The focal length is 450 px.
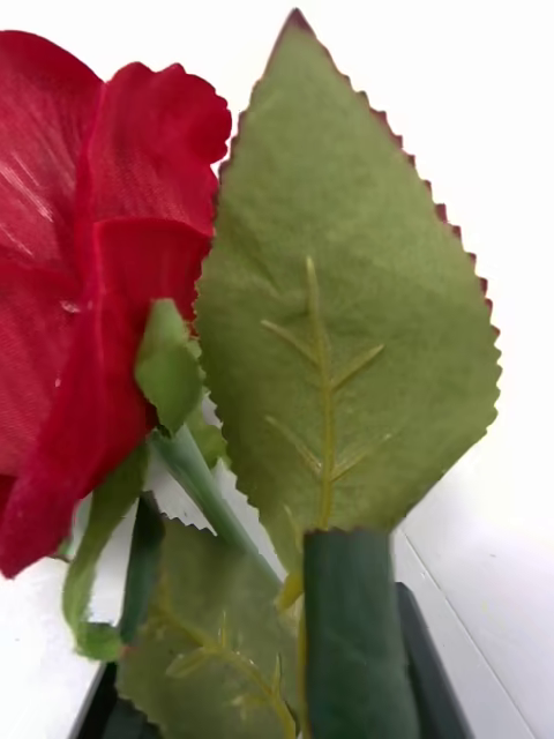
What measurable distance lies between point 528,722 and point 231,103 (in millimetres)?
194

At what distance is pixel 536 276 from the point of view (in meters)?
0.146

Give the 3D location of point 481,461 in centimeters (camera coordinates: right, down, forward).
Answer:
(5.8, 2.6, 12.7)

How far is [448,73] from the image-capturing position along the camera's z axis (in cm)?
16.5

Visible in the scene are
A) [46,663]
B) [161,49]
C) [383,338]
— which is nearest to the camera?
[383,338]

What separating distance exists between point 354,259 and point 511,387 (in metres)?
0.091

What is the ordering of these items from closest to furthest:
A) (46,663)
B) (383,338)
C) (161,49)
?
(383,338), (46,663), (161,49)

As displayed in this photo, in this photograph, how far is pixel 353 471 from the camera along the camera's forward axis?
77 millimetres

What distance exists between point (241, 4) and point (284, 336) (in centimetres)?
15.4

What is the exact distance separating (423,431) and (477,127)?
0.137 m

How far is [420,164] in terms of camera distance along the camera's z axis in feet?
0.497

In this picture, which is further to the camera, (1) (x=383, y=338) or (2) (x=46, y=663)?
(2) (x=46, y=663)

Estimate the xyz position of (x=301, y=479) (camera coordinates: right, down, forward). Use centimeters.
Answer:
(0.5, 1.9, 8.0)

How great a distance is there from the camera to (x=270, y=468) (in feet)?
0.269

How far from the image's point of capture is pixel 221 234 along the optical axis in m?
0.072

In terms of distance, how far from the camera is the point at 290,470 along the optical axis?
8.0 centimetres

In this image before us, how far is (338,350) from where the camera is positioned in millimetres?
72

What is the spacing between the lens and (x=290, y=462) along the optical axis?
0.262ft

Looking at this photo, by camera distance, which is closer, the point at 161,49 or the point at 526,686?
the point at 526,686

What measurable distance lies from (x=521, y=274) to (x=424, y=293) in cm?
9.6

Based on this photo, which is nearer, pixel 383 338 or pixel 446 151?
pixel 383 338

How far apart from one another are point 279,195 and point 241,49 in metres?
0.123

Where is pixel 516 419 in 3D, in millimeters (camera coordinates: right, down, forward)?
(71, 15, 132)
